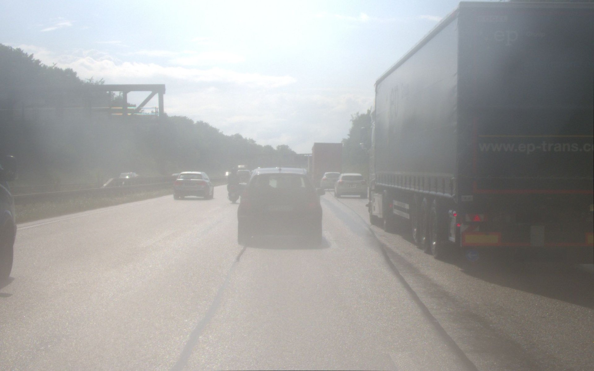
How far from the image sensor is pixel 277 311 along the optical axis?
37.1 feet

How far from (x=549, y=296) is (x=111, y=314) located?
5335mm

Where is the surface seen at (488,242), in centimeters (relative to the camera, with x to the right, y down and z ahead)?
(276, 86, 1509)

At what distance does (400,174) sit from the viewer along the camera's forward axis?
24788 millimetres

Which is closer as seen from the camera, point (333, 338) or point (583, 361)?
point (583, 361)

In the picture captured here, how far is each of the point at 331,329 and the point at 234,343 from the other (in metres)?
1.31

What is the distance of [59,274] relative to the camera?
1521 centimetres

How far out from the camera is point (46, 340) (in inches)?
369

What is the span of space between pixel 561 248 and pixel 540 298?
270 centimetres

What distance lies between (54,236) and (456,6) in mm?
12078

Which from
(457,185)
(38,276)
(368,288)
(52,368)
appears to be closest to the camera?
(52,368)

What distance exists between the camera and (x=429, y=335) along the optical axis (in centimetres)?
974

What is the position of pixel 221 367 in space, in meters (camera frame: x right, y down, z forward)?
(-0.56, 1.40, 8.04)

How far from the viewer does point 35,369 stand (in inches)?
310

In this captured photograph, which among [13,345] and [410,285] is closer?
[13,345]

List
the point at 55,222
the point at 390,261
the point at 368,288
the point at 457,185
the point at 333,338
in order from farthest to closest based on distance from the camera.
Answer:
the point at 55,222 → the point at 390,261 → the point at 457,185 → the point at 368,288 → the point at 333,338

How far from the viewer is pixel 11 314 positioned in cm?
1112

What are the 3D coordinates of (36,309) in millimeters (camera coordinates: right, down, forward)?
(-2813, 1386, 11549)

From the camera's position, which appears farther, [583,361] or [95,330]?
[95,330]

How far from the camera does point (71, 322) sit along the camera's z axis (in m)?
10.3

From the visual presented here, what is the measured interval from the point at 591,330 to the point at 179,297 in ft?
15.6

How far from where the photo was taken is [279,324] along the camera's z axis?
10.5 metres

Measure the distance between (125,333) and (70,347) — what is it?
0.93m
